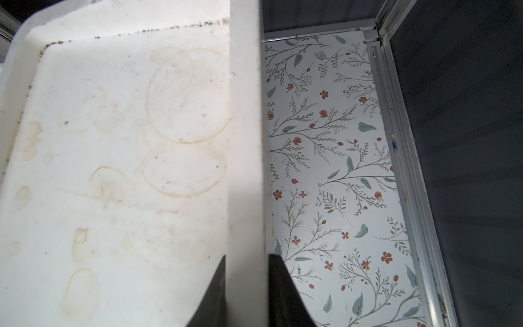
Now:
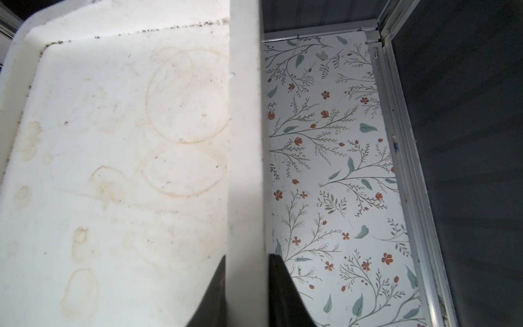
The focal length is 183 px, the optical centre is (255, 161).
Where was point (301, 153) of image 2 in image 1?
[300, 152]
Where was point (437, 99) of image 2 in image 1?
[435, 98]
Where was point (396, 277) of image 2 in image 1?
[396, 276]
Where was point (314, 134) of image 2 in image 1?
[313, 134]
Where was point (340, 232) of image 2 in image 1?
[340, 231]
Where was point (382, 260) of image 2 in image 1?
[382, 259]
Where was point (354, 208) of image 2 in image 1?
[353, 207]
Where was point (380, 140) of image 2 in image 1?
[379, 139]
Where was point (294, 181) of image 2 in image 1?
[293, 181]
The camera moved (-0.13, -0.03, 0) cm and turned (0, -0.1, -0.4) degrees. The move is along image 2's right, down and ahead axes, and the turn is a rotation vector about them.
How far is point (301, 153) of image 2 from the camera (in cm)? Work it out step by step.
Same point in image 1: (300, 152)
Lens distortion: small
Without the rotation = (300, 152) rotated by (0, 0.1, 0.4) degrees = (300, 152)
Shift in x = 300 - 301 = -1 px, too small to triangulate
Depth by eye ~ 35.6 cm
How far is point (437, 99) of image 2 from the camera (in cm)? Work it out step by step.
Same point in image 1: (435, 98)
Lens distortion: small
Without the rotation = (435, 98) rotated by (0, 0.1, 0.4) degrees = (436, 99)
Shift in x = 436 - 437 = -1 px, too small to triangulate
Depth by eye ~ 32.4 cm
